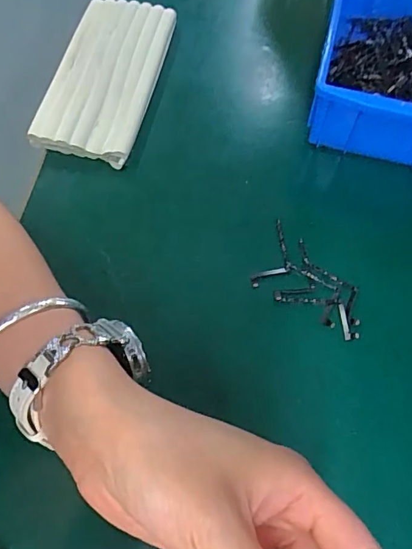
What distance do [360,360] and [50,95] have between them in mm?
312

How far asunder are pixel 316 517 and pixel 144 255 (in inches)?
8.76

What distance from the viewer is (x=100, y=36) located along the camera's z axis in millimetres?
434

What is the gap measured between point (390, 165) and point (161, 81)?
209 mm

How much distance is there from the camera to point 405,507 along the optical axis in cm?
27.7

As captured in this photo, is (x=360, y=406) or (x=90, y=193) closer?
(x=360, y=406)

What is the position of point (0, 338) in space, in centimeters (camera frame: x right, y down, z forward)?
(-10.2, 3.2, 24.3)

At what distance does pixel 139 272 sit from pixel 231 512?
205 mm

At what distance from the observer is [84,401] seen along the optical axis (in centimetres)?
19.7

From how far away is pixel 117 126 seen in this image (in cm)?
39.2

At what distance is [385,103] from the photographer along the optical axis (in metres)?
0.342

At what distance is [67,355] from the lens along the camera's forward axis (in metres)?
0.219

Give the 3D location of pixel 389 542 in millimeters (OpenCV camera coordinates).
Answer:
(107, 156, 269)

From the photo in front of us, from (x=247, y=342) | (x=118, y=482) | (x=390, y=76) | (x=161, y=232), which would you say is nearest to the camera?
(x=118, y=482)

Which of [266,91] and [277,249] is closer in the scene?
[277,249]

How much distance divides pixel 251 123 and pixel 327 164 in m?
0.076

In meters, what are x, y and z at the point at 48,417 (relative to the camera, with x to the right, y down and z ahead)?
(-0.071, 0.064, 0.217)

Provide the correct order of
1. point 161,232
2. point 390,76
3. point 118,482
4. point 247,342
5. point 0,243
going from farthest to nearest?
point 390,76, point 161,232, point 247,342, point 0,243, point 118,482

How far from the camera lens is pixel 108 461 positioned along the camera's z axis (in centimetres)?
18.5

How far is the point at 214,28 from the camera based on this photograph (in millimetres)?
481

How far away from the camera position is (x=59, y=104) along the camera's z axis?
1.284 feet

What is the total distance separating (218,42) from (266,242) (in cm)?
23.3

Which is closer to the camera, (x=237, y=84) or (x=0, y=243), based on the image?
(x=0, y=243)
